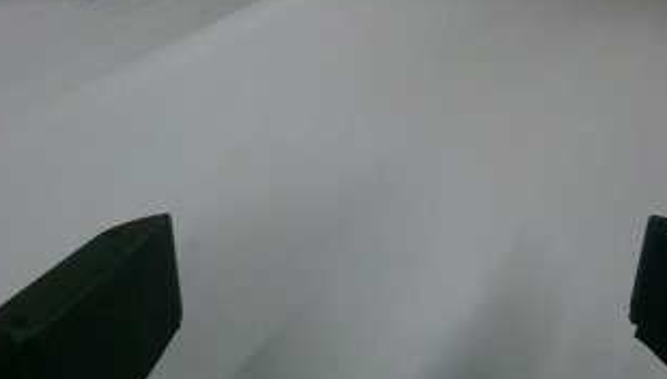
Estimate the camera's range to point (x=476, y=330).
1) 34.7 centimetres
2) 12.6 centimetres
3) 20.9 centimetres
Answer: 2
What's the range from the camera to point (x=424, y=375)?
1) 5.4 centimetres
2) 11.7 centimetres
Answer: 2
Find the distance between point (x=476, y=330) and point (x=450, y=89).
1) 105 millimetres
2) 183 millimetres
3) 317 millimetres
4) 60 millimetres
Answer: 1
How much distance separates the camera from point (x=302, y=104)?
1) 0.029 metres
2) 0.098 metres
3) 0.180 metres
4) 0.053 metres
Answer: 3
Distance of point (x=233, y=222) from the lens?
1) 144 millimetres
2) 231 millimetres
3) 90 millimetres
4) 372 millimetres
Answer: 1
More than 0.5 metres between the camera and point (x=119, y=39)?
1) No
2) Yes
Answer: 1
